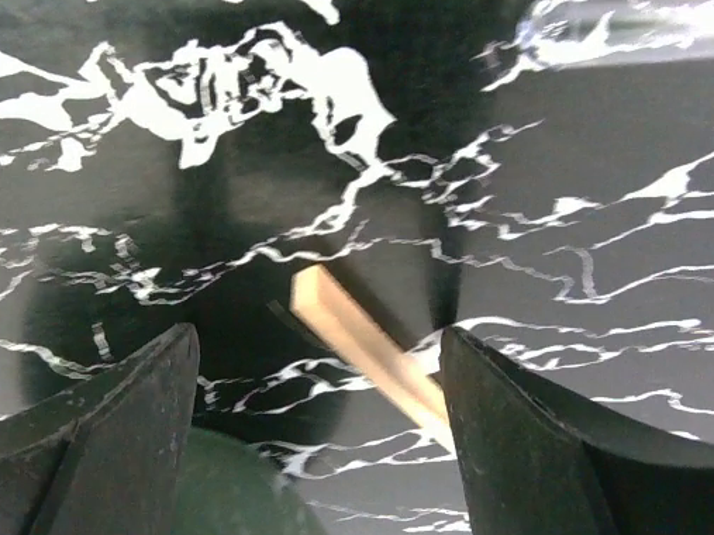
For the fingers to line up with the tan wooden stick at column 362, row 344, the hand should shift 0.5 in right.
